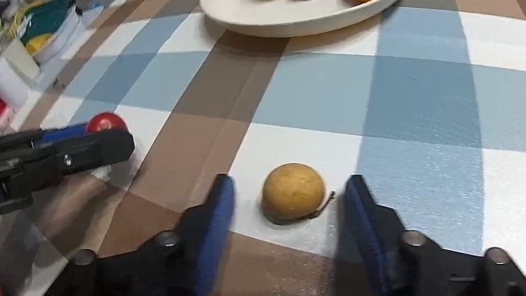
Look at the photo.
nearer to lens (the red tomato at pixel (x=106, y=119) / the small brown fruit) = The small brown fruit.
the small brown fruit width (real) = 26 millimetres.
